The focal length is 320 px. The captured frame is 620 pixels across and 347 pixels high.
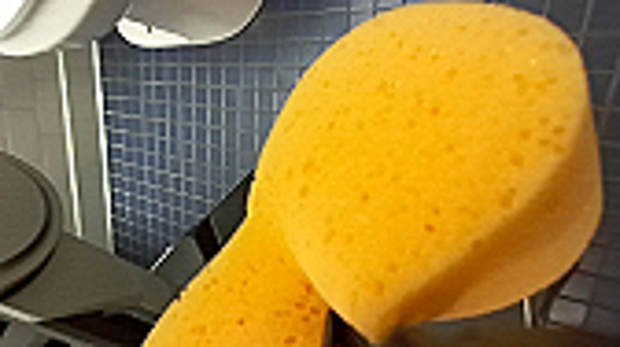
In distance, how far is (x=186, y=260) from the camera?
56.2 cm

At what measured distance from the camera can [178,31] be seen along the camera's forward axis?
71.3cm

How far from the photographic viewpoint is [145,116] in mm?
982

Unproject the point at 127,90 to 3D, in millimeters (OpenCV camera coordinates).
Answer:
(-543, -269, 1002)

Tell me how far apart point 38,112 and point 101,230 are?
17.72 inches

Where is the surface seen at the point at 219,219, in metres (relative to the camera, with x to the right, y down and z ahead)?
(-0.144, 0.077, 0.571)

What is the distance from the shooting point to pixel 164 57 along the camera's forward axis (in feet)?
2.951

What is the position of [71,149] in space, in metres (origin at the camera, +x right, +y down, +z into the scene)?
(-0.747, -0.088, 1.044)

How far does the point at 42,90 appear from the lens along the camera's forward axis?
3.115ft

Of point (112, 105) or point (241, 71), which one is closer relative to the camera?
point (241, 71)

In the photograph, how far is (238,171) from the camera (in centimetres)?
83.4

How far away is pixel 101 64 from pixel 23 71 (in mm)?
204

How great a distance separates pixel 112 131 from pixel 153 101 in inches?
9.62

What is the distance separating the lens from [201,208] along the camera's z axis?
930 millimetres

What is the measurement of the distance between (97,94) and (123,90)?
13.0 cm

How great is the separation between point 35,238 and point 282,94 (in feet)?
1.817

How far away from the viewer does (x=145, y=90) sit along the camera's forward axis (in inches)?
37.83

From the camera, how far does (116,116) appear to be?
1056 millimetres

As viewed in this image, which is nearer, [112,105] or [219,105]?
[219,105]

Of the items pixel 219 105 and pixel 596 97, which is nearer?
pixel 596 97

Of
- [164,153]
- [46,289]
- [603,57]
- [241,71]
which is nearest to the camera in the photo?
[46,289]

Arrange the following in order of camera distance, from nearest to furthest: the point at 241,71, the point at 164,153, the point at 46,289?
1. the point at 46,289
2. the point at 241,71
3. the point at 164,153

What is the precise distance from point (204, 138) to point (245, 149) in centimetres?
14.3
